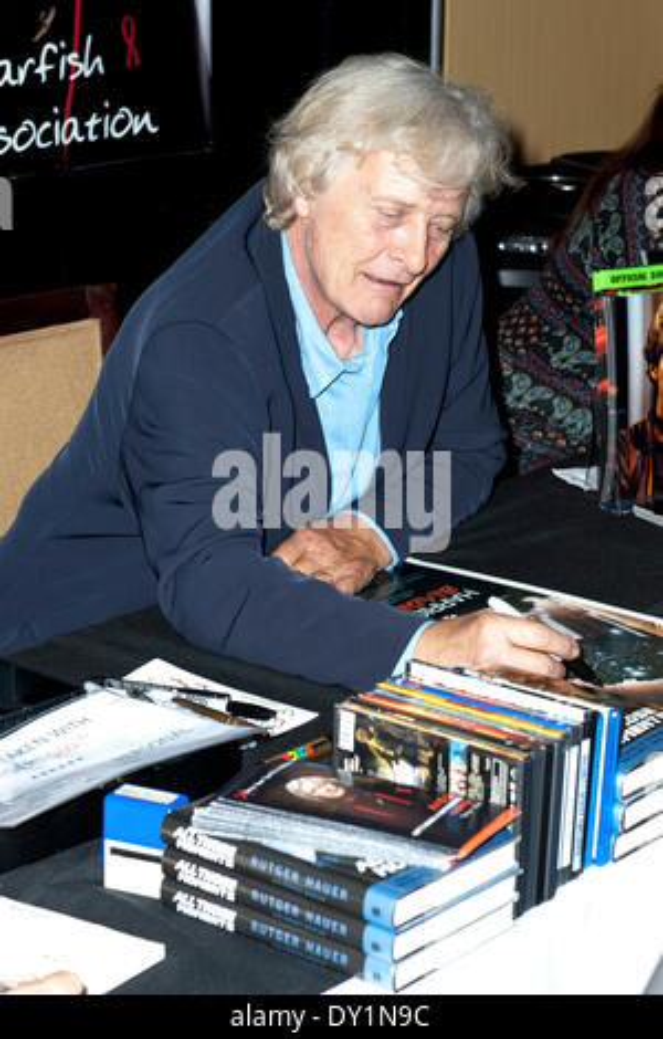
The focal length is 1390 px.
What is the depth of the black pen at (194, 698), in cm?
134.5
